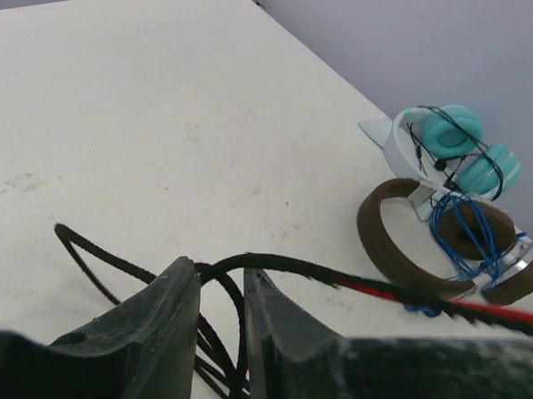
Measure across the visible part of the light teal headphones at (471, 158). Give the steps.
Actual span ~ 15.3 cm
Edge pixels: (427, 115), (504, 190)
Span in pixels = sqrt((504 - 427)**2 + (190 - 115)**2) = 107 px
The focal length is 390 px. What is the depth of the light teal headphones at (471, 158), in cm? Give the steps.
Distance from the camera = focal length * actual span / span in pixels = 390 * 15.3 / 107 = 55.8 cm
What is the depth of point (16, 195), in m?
0.308
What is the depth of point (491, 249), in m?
0.427
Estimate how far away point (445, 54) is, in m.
0.585
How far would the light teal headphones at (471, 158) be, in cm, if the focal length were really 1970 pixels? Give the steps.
Distance from the camera = focal length * actual span / span in pixels = 1970 * 15.3 / 107 = 281.7 cm
